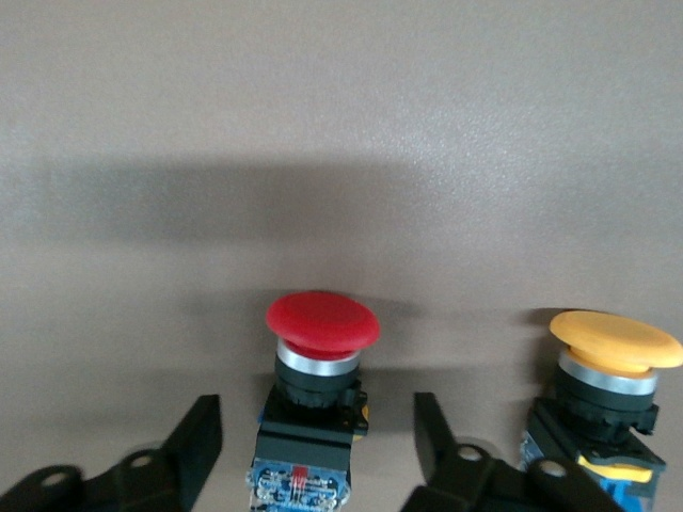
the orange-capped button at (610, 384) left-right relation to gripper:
right
